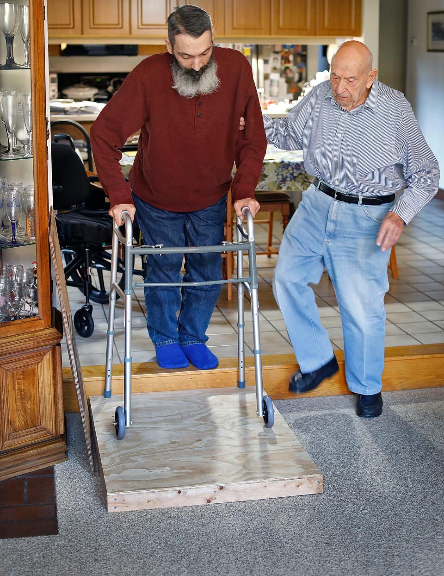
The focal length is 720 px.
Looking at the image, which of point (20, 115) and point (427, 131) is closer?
point (20, 115)

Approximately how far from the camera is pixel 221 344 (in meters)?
3.65

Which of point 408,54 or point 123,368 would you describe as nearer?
point 123,368

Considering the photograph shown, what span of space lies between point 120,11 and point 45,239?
178 inches

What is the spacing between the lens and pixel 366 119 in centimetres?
277

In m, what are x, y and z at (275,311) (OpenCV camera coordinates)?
(0.31, 0.14, 4.20)

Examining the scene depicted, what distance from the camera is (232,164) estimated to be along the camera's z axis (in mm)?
2926

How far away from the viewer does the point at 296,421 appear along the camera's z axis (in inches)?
120

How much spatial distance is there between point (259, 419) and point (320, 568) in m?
0.78

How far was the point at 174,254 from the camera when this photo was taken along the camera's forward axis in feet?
9.72

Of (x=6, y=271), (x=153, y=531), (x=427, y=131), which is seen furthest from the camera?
(x=427, y=131)

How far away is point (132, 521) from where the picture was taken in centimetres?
232

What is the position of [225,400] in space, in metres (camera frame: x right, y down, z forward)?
(0.01, 0.46, 2.94)

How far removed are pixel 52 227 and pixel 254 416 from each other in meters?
1.06

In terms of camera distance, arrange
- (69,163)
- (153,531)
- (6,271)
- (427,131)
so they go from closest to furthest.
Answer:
(153,531), (6,271), (69,163), (427,131)

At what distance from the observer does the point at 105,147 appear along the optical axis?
267 centimetres

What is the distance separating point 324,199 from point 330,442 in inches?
38.1

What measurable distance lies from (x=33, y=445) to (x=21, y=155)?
3.47 ft

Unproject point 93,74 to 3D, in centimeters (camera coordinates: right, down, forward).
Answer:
(-136, -225, 764)

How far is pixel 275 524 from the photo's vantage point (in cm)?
232

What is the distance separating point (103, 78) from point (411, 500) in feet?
20.5

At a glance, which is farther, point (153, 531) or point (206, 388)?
point (206, 388)

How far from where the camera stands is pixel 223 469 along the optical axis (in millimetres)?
2488
